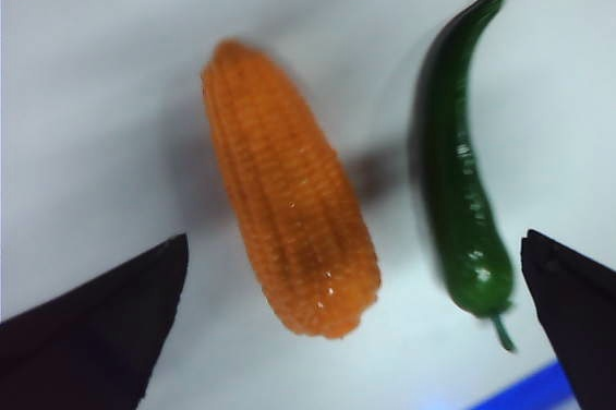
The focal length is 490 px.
**Question:** Could a small leftward step, from the camera's view, help line the gripper up with the cucumber?
**Answer:** no

**Question:** A guess about which side of the cucumber the corn is on turned out incorrect. Which side was guessed, left or right?
**Answer:** right

